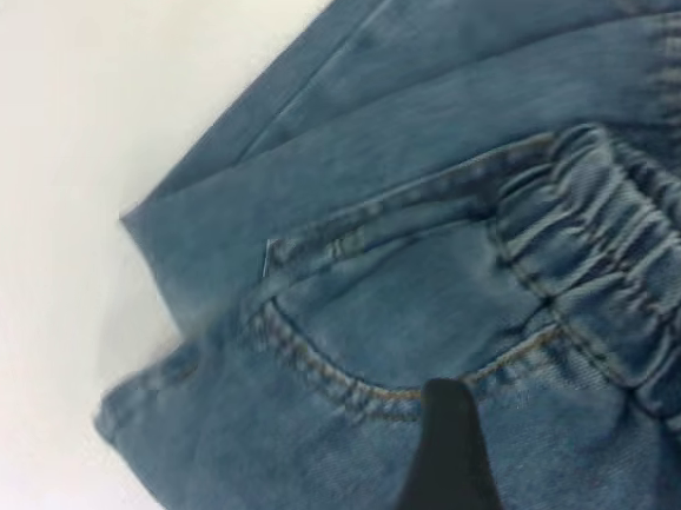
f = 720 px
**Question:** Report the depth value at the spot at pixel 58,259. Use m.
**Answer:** 0.290 m

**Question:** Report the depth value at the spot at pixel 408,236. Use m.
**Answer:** 0.255 m

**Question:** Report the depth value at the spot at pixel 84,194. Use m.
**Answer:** 0.286 m

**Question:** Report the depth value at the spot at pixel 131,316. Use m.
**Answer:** 0.282 m

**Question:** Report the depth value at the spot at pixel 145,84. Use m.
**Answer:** 0.279 m

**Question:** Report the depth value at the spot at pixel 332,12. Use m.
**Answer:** 0.267 m

